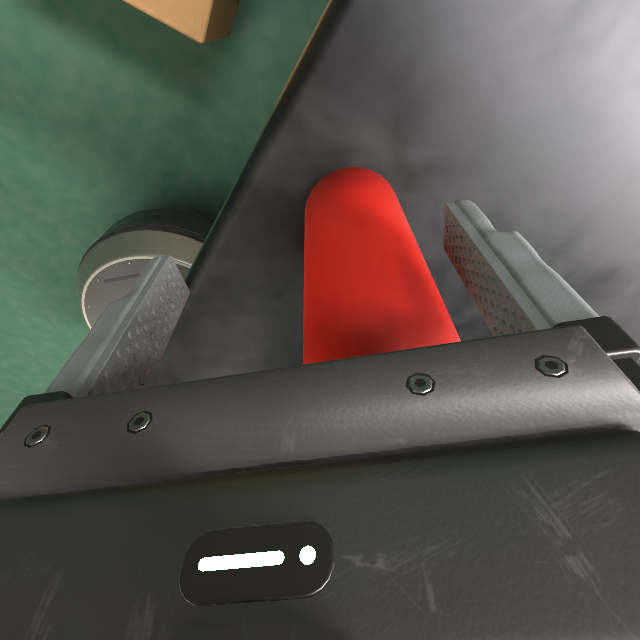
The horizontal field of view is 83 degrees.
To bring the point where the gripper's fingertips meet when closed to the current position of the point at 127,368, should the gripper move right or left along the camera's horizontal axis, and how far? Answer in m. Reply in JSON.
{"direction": "left", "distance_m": 0.054}

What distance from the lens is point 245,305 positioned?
29.9 centimetres

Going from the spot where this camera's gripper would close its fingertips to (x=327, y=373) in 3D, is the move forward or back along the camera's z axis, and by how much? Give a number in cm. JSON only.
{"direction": "back", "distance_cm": 8.4}

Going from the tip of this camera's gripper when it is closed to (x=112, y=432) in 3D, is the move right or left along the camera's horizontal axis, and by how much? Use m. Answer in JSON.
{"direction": "left", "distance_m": 0.032}

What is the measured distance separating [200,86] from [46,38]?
354 mm

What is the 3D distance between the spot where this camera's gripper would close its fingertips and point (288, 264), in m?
0.127

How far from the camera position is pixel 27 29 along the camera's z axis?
2.746 ft

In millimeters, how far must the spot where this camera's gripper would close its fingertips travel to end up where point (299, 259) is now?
124

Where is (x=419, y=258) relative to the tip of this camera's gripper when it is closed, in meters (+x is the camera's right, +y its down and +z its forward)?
(0.050, 0.001, 0.013)

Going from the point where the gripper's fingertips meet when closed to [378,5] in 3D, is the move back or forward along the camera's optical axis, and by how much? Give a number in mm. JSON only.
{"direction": "forward", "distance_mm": 30}

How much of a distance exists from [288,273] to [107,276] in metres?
0.891

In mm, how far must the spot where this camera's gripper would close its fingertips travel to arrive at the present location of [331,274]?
14

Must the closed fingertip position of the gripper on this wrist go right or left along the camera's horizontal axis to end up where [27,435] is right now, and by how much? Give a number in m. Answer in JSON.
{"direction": "left", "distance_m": 0.050}

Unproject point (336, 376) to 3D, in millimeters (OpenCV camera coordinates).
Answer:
(3, 10, 65)

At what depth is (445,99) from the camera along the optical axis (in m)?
0.206

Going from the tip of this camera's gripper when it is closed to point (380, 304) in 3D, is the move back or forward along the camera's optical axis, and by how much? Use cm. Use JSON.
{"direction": "back", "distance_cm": 2.4}

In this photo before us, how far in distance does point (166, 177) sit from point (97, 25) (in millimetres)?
352

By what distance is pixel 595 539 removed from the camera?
0.039 m

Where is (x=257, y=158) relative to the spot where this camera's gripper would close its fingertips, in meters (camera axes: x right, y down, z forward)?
(-0.034, -0.073, 0.077)

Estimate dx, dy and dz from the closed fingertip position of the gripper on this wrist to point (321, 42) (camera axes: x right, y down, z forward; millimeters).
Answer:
(6, -117, 40)
